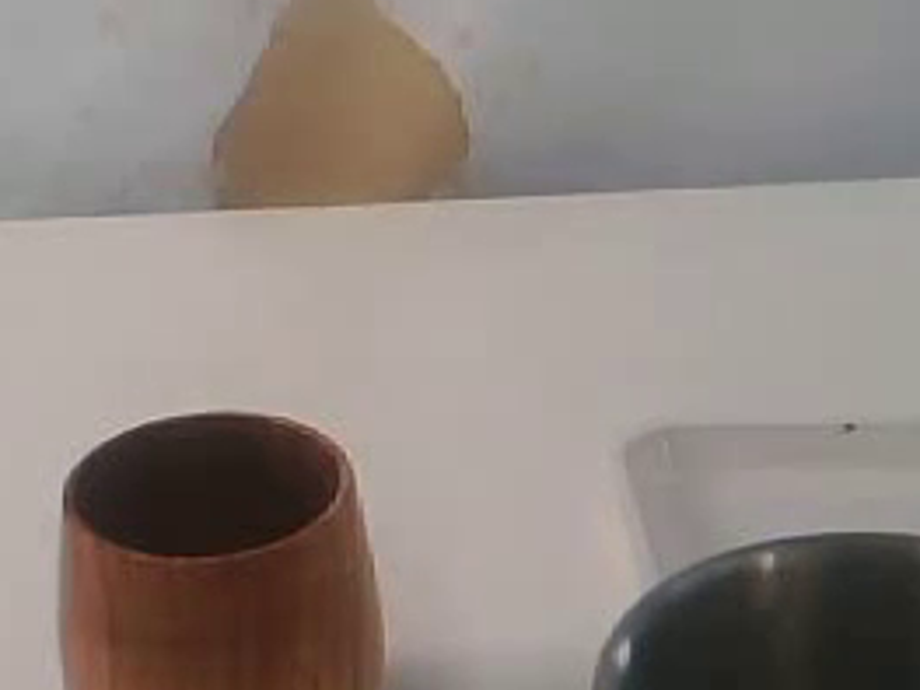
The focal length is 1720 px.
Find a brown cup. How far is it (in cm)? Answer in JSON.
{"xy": [218, 597], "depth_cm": 35.3}
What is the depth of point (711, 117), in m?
0.721
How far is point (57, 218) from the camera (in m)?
0.736
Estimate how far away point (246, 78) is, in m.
0.707
